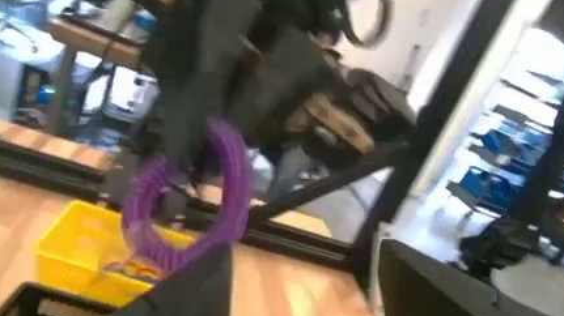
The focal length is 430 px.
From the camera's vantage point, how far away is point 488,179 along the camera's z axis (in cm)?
433.5

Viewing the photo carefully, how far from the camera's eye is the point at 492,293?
0.245ft

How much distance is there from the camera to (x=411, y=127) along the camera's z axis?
0.727 ft

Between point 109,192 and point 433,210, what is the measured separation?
14.466ft

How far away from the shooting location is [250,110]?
0.578 feet

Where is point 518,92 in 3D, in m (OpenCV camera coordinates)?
(2.387, -0.662, 4.358)

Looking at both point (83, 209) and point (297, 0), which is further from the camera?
point (83, 209)

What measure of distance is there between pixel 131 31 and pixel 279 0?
2.039m

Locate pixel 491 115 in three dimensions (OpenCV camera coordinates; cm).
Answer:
(213.5, -42.9, 439.7)

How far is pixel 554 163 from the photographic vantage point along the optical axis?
69.2cm

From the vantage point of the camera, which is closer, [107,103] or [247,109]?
[247,109]

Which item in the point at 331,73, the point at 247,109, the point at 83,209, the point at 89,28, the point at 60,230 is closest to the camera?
the point at 247,109

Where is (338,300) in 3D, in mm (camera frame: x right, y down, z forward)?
(83, 213, 620)

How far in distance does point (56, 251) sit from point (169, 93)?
0.347 metres

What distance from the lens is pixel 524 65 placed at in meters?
4.444

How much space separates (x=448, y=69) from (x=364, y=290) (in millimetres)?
360

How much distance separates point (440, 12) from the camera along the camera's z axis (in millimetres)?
4271

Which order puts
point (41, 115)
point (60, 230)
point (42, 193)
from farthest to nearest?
point (41, 115) > point (42, 193) > point (60, 230)

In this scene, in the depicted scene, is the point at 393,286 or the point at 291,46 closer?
the point at 393,286

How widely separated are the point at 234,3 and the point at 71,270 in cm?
32.3

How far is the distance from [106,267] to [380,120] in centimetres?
38.9

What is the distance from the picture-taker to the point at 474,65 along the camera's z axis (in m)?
0.599

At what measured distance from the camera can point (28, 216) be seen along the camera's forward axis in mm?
508
